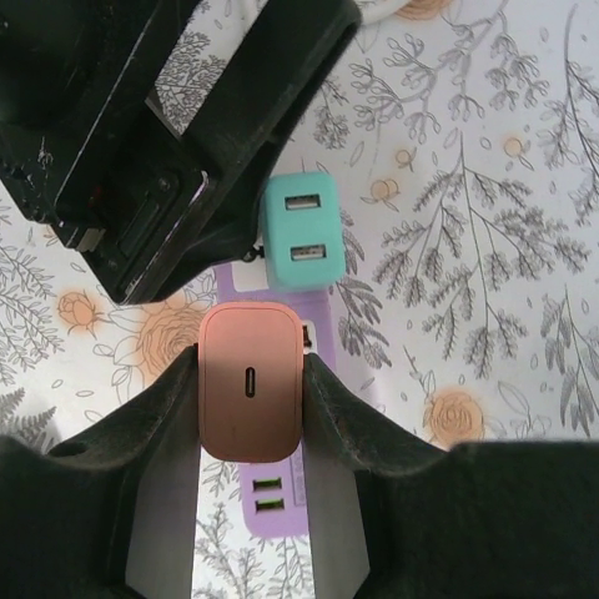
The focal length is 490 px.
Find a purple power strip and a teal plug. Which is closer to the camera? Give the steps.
Purple power strip: at (311, 305), depth ≈ 20.5 cm
Teal plug: at (302, 230), depth ≈ 17.2 cm
Depths: 17.2 < 20.5
Closer: teal plug
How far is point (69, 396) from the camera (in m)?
0.252
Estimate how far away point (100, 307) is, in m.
0.252
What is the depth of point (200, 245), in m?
0.177
